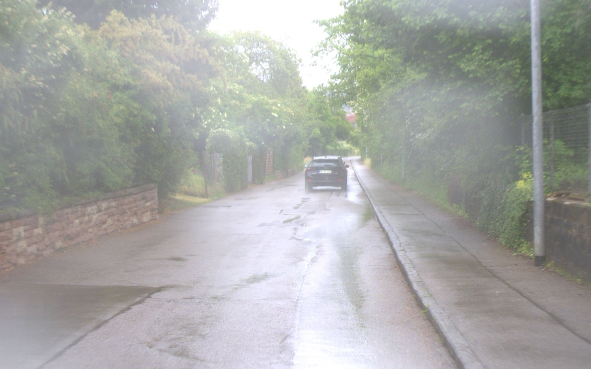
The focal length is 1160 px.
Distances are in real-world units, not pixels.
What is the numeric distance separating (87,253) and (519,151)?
6.81m

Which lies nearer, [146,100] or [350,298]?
[350,298]

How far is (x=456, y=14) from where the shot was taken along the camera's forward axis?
695 inches

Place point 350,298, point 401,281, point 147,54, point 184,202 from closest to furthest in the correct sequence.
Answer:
point 350,298 < point 401,281 < point 147,54 < point 184,202

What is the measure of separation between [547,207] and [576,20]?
5227 mm

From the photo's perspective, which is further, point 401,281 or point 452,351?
point 401,281

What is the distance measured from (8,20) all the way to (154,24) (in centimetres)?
858

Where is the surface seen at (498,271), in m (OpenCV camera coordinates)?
(2.49, 1.07, 14.25)

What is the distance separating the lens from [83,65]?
15254 mm

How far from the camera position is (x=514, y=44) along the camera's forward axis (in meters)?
17.5

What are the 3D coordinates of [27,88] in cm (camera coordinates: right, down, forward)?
(-333, -119, 1440)

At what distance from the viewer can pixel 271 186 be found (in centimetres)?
5864

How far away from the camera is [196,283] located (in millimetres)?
14561

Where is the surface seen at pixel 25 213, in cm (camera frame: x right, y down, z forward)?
(-356, 39, 1531)

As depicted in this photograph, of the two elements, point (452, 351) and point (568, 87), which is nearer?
point (452, 351)

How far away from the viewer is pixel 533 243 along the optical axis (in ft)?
52.0

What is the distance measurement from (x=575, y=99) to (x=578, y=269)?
16.4ft

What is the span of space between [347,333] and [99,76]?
9071 mm

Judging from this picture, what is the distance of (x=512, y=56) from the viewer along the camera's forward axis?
18.2 metres

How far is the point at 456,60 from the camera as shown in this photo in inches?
694

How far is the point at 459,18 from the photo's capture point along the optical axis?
17.9m

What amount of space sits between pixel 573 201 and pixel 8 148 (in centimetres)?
718

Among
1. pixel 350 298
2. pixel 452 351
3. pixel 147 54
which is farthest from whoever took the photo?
pixel 147 54
